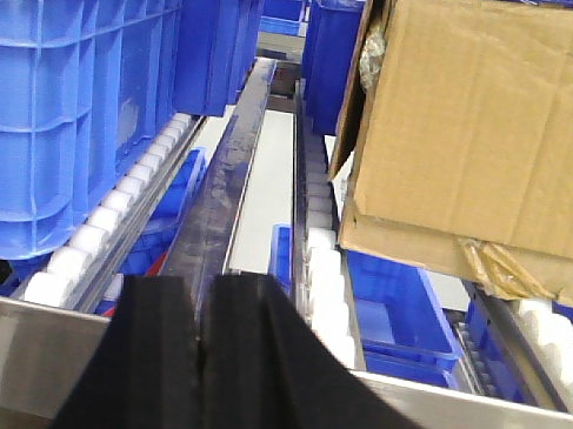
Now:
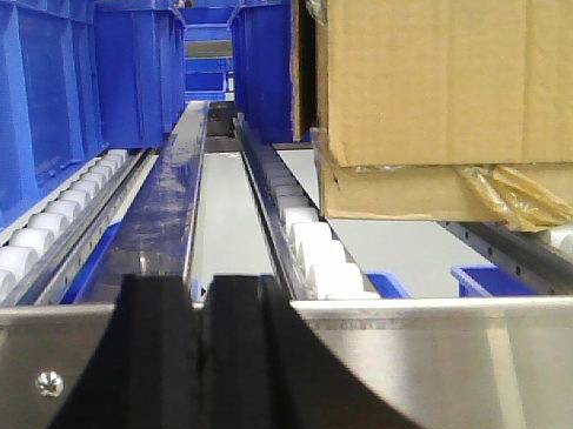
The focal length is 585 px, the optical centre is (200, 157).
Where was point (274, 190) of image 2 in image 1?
[308, 199]
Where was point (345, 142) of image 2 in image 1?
[368, 196]
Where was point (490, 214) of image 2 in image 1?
[473, 277]
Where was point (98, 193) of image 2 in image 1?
[160, 167]
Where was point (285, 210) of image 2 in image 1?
[310, 228]
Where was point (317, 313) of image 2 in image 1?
hidden
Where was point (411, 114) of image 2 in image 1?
[427, 187]
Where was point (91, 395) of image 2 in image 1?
on the gripper
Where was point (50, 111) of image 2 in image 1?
[133, 99]
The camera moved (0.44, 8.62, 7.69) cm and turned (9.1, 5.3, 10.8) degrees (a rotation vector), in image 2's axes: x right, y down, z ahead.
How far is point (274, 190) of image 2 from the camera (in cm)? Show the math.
Same point in image 1: (308, 199)
Lens distortion: small
Corrected for the turn = (308, 199) rotated by (-9.1, -5.3, -10.8) degrees = (270, 276)
Shift in y = 276 - 190 = 86 px
Pixels from centre = 276 - 157 = 119 px
Depth = (focal length × move down - pixels from centre × move ahead) / shift = (585 × 8.62 - 119 × 7.69) / 86 = (5042.7 - 915.11) / 86 = 4127.59 / 86 = 48.0 cm
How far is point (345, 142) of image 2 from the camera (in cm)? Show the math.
Same point in image 1: (368, 196)
Lens distortion: small
Corrected for the turn = (368, 196) rotated by (-9.1, -5.3, -10.8) degrees = (327, 261)
Shift in y = 261 - 142 = 119 px
Pixels from centre = 261 - 157 = 104 px
Depth = (focal length × move down - pixels from centre × move ahead) / shift = (585 × 8.62 - 104 × 7.69) / 119 = (5042.7 - 799.76) / 119 = 4242.94 / 119 = 35.7 cm
